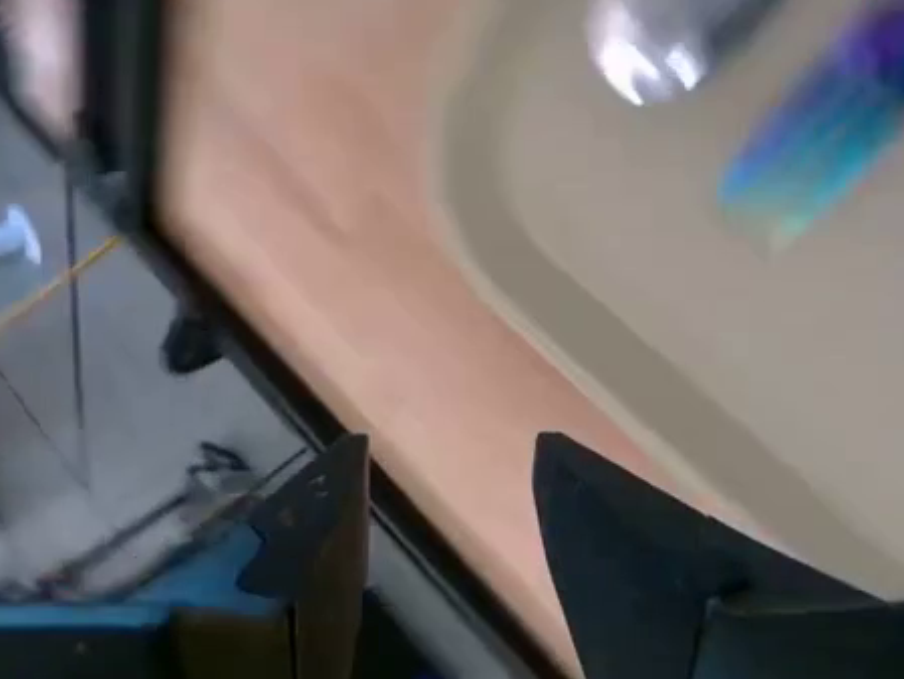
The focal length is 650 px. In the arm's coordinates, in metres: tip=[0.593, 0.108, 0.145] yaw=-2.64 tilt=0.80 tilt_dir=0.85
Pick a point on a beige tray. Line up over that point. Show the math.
Beige tray: at (818, 371)
Spot straight below the gripper: (759, 222)
Gap right in the image ≈ 0.028 m
Gap up in the image ≈ -0.042 m
Image right, in the arm's axes = (cos(yaw), sin(yaw)) = (cos(-2.64), sin(-2.64)) = (-0.877, -0.481)
Image up, in the arm's axes = (-sin(yaw), cos(yaw)) = (0.481, -0.877)
Move = gap right · image right + gap up · image up = 0.028 · (-0.877, -0.481) + (-0.042) · (0.481, -0.877) = (-0.045, 0.023) m
New position = tip + move = (0.593, 0.108) + (-0.045, 0.023) = (0.548, 0.131) m
Length of the move = √((-0.045)² + 0.023²) = 0.051 m
Already lined up (within 0.02 m)? 0.051 ≥ 0.02, so no
